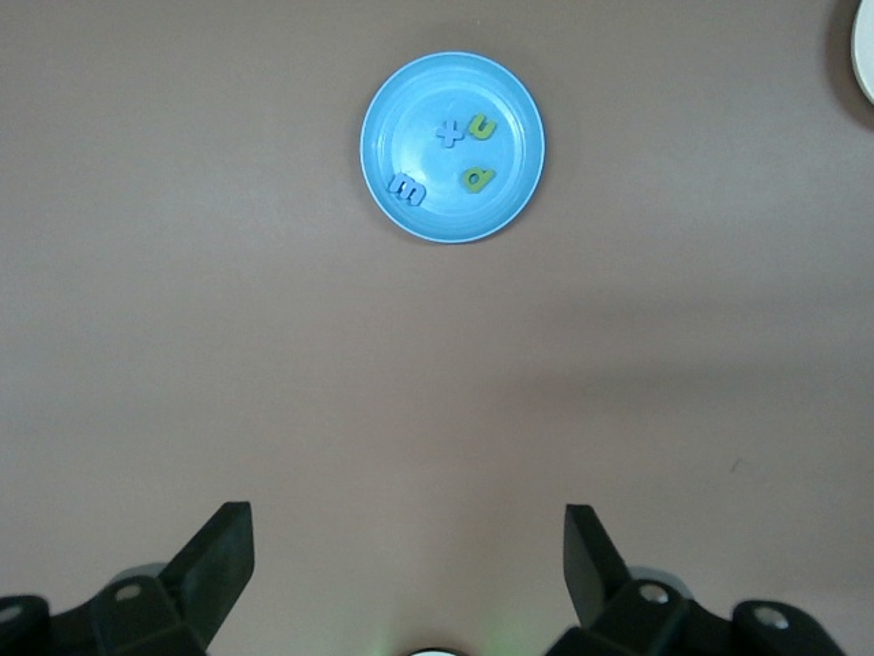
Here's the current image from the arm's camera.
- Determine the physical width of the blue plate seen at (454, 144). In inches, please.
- 7.8 inches
